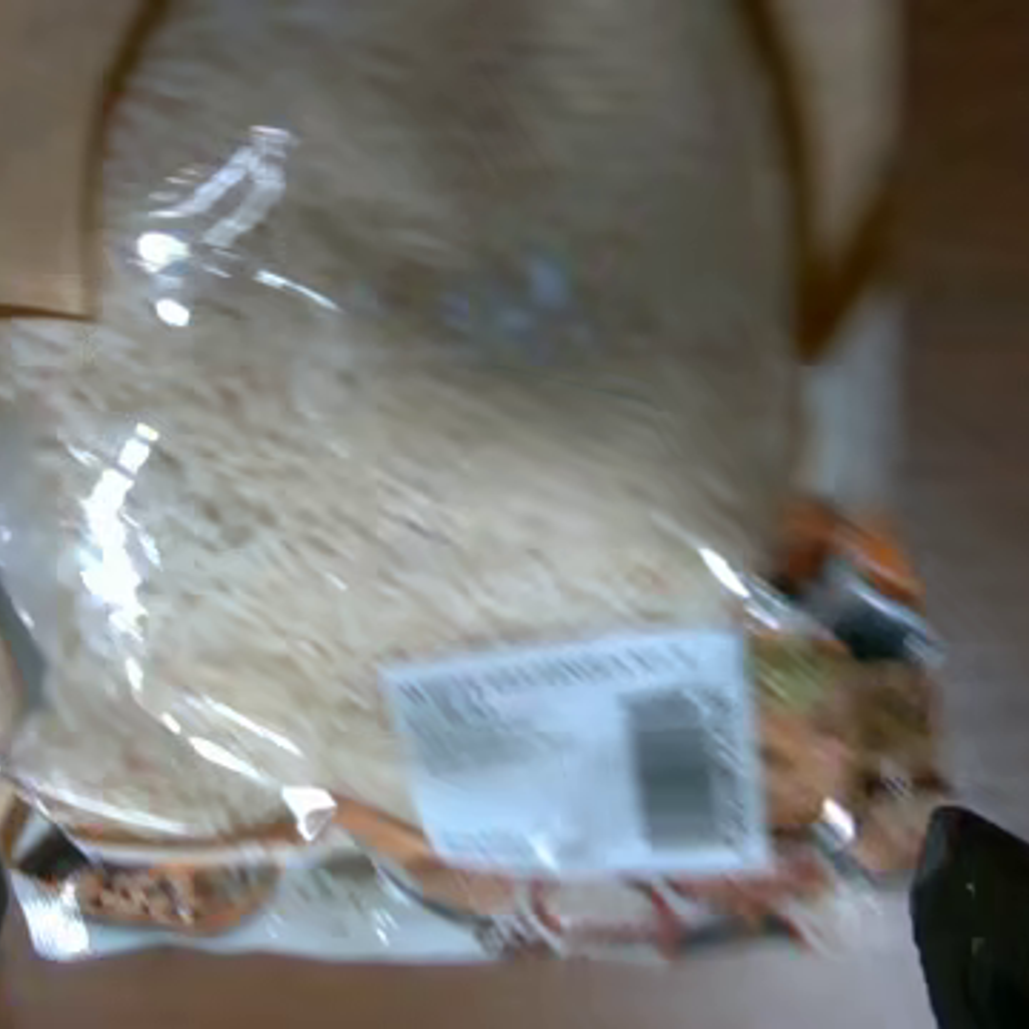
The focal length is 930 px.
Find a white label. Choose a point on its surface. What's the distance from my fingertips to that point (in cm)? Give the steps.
Where the fingertips would meet: at (458, 853), depth ≈ 9.5 cm
White label: at (578, 744), depth ≈ 13.0 cm
Forward = object depth − fingertip depth = 13.0 − 9.5 = 3.5 cm
Right of the fingertips ≈ 1.7 cm
Down from the fingertips ≈ -0.2 cm
Total distance = √(forward² + right² + down²) = √(3.5² + 1.7² + (-0.2)²) = 3.9 cm
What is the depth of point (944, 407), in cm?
13.1
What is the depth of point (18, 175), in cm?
10.1
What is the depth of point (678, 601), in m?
0.121
